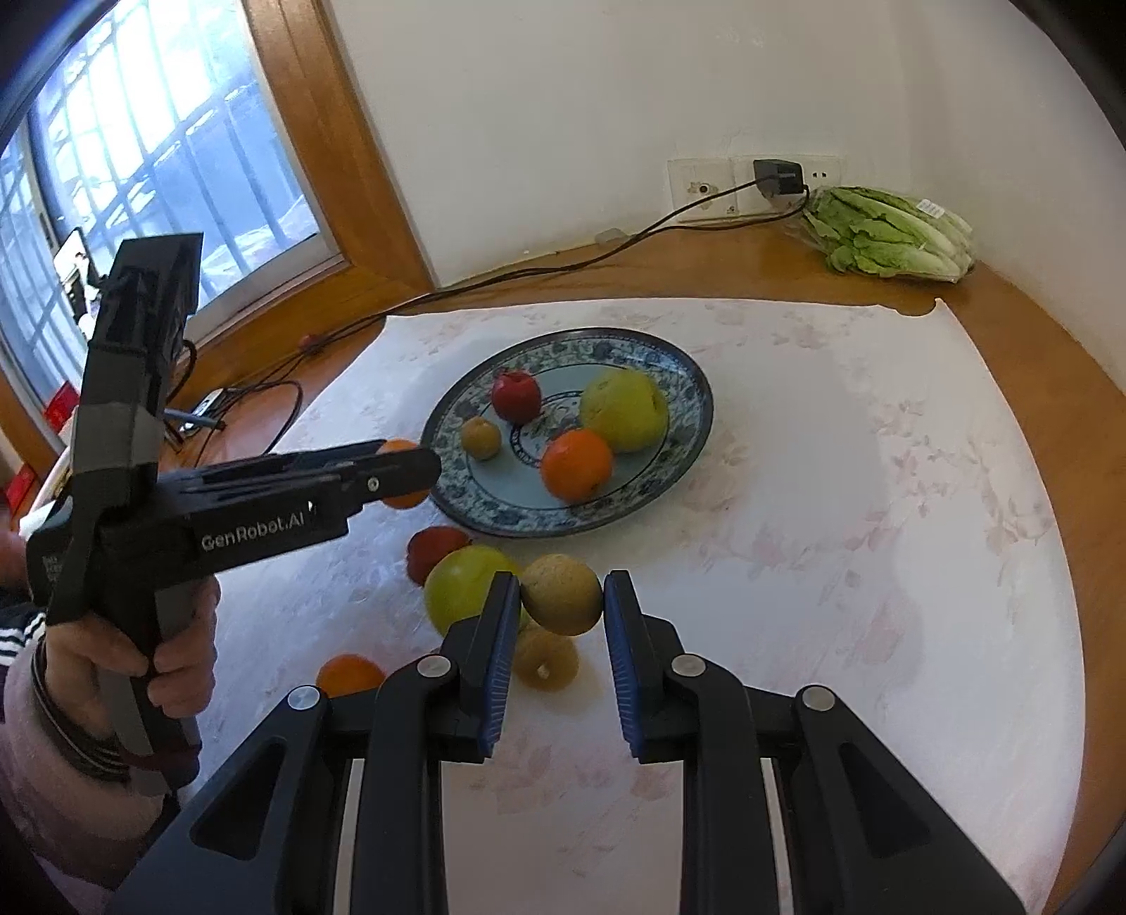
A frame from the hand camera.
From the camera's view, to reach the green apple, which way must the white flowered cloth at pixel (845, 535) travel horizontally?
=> left
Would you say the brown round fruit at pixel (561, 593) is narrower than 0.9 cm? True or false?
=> false
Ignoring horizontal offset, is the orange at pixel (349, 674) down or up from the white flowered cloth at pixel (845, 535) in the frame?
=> down
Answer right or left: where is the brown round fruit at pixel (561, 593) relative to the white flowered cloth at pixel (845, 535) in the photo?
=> left
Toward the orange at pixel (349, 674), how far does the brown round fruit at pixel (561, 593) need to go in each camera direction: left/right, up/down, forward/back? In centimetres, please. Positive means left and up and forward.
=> [9.1, -5.5, 4.7]
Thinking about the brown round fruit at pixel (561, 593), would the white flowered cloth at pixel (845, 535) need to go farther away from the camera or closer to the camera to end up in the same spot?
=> closer
